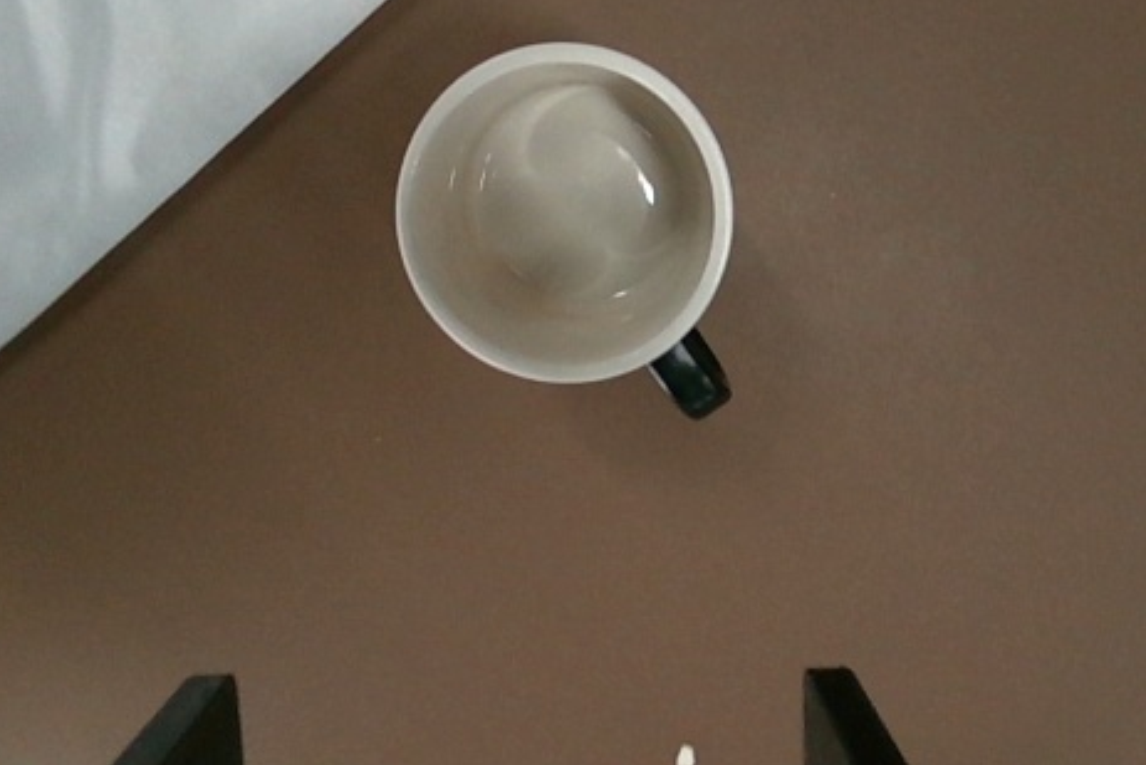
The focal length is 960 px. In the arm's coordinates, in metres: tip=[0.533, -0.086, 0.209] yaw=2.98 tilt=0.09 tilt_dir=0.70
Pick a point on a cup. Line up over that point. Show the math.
Cup: pixel (563, 201)
Going straight down, the gripper lands at: (586, 393)
Gap right in the picture: about -0.008 m
Gap up in the picture: about 0.073 m
Picture right, in the arm's axes = (cos(yaw), sin(yaw)) = (cos(2.98), sin(2.98)) = (-0.987, 0.161)
Picture up, in the arm's axes = (-sin(yaw), cos(yaw)) = (-0.161, -0.987)
Move = gap right * picture right + gap up * picture up = -0.008 * (-0.987, 0.161) + 0.073 * (-0.161, -0.987) = (-0.004, -0.073) m
Target = tip + move = (0.533, -0.086) + (-0.004, -0.073) = (0.529, -0.159) m
Distance to move = sqrt((-0.004)^2 + (-0.073)^2) = 0.073 m
Lined up already (within 0.02 m)? 0.073 >= 0.02, so no
